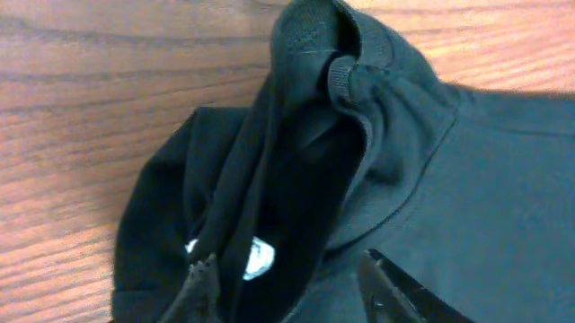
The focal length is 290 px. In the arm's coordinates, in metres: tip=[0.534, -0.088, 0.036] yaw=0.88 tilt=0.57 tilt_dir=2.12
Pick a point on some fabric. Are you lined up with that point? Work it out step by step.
Fabric: pixel (388, 161)
Going straight down, the gripper lands at: (277, 251)
Gap right in the picture ≈ 0.055 m
Gap up in the picture ≈ 0.038 m
Picture right, in the arm's axes = (cos(yaw), sin(yaw)) = (cos(0.88), sin(0.88)) = (0.637, 0.771)
Picture up, in the arm's axes = (-sin(yaw), cos(yaw)) = (-0.771, 0.637)
Move = gap right × picture right + gap up × picture up = 0.055 × (0.637, 0.771) + 0.038 × (-0.771, 0.637) = (0.006, 0.067) m
Goal = tip + move = (0.534, -0.088) + (0.006, 0.067) = (0.540, -0.021) m
Length of the move = √(0.006² + 0.067²) = 0.067 m
Lined up (within 0.02 m)? 0.067 ≥ 0.02, so no
